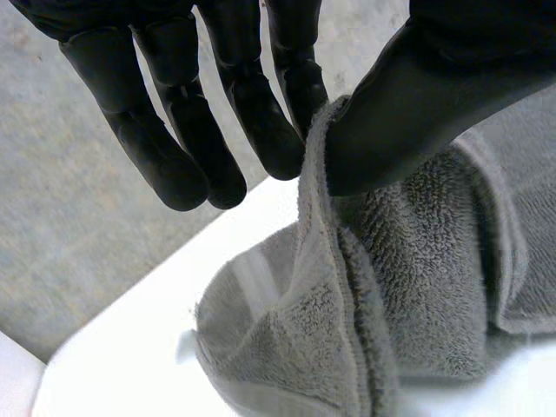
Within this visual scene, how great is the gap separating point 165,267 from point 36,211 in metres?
0.223

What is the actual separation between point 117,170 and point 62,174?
0.268ft

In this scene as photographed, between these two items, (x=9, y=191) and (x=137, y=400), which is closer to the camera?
(x=137, y=400)

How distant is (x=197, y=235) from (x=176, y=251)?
0.048 m

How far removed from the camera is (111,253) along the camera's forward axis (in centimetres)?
60.3

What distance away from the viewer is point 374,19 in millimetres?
761

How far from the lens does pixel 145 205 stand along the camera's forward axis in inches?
24.19

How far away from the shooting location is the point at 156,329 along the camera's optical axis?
0.484 m

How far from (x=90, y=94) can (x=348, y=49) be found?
0.526 metres

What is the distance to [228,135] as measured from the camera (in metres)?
0.663

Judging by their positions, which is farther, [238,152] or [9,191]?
[238,152]

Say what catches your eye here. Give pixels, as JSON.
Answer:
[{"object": "towel", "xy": [409, 287]}]

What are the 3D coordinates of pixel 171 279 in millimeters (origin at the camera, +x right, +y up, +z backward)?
(-181, -114, -573)

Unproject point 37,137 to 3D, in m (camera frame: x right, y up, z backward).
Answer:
(-0.375, 0.115, -0.526)

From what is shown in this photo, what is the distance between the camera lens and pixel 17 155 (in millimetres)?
519

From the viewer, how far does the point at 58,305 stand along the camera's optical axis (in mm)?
580

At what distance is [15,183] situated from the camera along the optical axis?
52.4 centimetres

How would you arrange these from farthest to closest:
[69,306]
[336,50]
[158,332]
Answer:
[336,50] → [69,306] → [158,332]
